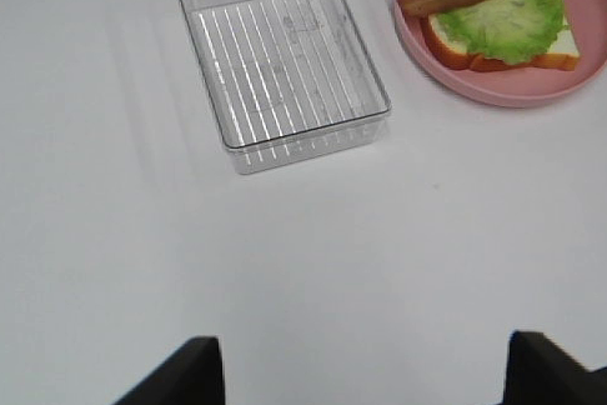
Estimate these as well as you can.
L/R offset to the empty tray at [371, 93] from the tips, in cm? Right 1.3 centimetres.
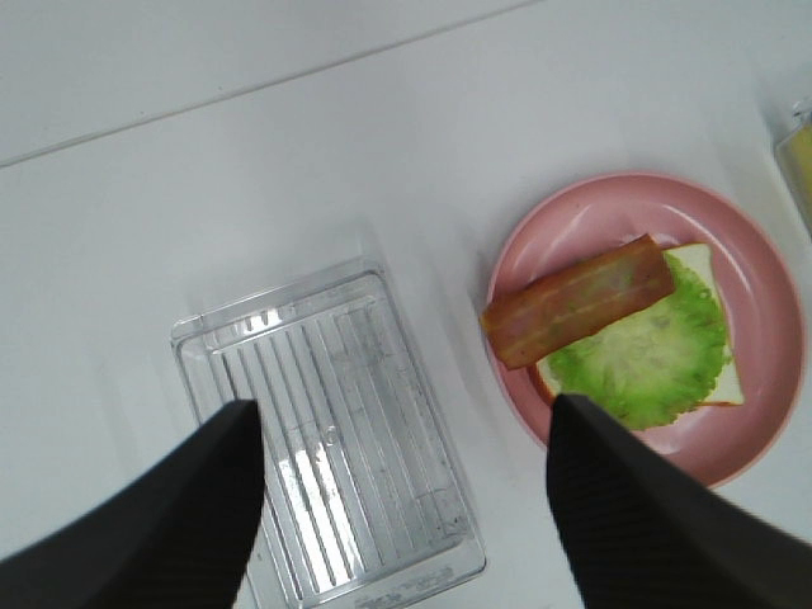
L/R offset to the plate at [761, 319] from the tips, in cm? Right 24.5 centimetres.
